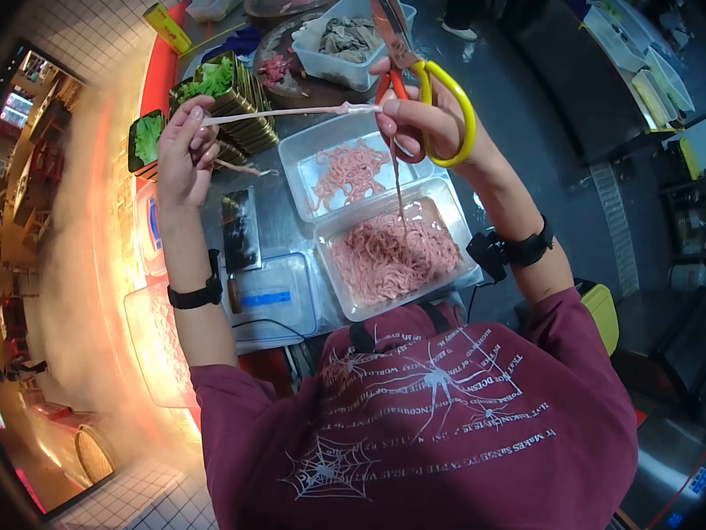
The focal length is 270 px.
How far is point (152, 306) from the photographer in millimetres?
676

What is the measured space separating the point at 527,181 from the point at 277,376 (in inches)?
68.11

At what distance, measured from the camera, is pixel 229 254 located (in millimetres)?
676

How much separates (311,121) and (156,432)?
1564mm

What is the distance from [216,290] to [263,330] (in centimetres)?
37.9

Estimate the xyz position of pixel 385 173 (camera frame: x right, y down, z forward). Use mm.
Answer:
(82, -229, 653)

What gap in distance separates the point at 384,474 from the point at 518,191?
0.941ft

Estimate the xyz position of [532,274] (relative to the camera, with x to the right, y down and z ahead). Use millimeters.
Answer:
(223, 13, 286)

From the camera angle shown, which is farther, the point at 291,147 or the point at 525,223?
the point at 291,147

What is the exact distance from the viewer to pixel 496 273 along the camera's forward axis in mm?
317

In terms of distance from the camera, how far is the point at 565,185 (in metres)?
1.200

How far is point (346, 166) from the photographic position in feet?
2.127

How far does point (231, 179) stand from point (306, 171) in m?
0.237

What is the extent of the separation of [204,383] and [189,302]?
107 millimetres

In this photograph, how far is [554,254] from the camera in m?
0.272

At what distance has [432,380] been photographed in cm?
28.7

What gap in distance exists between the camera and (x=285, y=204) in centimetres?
67.3

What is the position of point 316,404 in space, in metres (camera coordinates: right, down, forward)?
(-0.052, 0.197, 0.346)

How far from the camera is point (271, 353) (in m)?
1.035

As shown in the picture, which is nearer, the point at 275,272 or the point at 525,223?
the point at 525,223
